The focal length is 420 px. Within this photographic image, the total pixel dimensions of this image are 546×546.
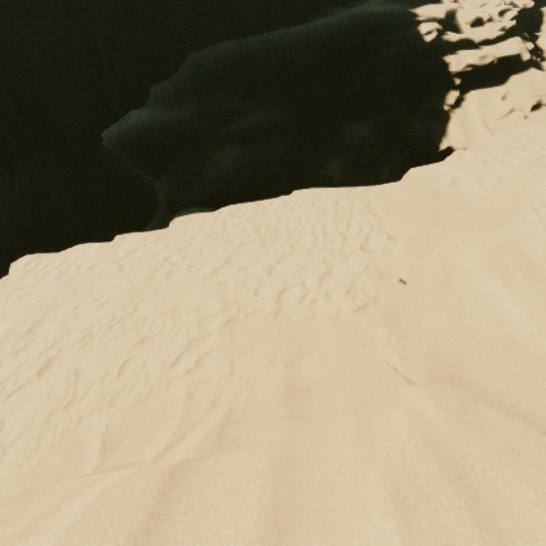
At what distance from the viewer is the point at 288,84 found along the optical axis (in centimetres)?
1812

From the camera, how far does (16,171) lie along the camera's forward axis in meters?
21.0

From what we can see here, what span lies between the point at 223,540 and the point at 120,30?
22703 mm

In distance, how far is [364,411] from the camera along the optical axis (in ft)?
13.4

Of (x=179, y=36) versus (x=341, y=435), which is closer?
(x=341, y=435)

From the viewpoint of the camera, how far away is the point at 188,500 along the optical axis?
97.5 inches

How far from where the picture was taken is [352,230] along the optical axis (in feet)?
31.7

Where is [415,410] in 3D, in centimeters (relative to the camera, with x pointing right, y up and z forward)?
(105, -100, 300)

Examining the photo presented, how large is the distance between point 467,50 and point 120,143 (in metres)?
14.6

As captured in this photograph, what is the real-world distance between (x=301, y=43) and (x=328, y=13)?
2491mm

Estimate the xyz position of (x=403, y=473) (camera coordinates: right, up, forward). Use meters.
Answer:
(0.72, -1.09, 2.24)

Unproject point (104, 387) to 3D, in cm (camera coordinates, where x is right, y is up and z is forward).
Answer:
(-239, -165, 624)

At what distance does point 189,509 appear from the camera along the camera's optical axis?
239 cm

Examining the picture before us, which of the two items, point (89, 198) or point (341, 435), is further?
point (89, 198)

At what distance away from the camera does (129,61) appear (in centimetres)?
2001

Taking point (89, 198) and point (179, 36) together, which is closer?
point (179, 36)

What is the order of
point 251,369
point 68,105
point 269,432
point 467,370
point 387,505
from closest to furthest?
point 387,505, point 467,370, point 269,432, point 251,369, point 68,105

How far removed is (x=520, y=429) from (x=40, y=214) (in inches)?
879

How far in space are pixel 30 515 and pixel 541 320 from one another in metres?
4.17

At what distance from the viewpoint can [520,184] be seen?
537 cm

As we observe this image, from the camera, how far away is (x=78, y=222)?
21373mm

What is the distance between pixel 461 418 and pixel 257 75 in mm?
18326

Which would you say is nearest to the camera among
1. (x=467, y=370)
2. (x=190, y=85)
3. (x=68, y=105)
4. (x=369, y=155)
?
(x=467, y=370)
